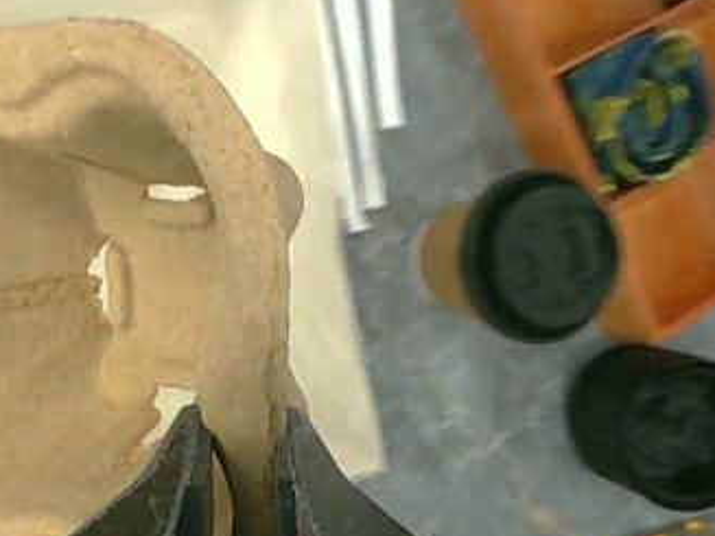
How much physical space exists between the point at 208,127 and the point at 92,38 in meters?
0.024

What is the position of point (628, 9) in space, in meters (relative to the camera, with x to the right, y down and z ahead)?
(0.163, -0.156, 0.549)

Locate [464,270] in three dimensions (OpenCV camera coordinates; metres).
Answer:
(0.053, 0.001, 0.441)

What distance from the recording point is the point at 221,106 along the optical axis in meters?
0.117

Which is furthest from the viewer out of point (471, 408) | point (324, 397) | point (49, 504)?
point (471, 408)

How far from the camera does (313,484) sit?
0.343ft

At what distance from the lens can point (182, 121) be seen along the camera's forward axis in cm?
11.8

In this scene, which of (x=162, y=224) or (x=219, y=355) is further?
(x=162, y=224)

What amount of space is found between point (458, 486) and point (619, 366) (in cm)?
12.2

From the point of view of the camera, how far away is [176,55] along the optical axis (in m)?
0.119

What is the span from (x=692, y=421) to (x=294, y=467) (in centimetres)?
46.3

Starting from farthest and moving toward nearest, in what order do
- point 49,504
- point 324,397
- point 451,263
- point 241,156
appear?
point 324,397
point 451,263
point 49,504
point 241,156

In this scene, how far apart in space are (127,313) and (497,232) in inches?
10.76

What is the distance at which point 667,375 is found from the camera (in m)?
0.504

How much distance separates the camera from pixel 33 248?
180mm

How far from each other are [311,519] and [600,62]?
1.550 feet

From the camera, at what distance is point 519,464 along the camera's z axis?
55.4 centimetres

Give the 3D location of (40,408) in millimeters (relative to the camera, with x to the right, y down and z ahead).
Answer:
(-70, 31, 182)

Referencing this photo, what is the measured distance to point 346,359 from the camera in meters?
0.506

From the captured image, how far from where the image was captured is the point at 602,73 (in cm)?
51.7

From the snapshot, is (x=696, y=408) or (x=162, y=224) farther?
(x=696, y=408)

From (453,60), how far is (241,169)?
0.442 metres

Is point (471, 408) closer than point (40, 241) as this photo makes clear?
No
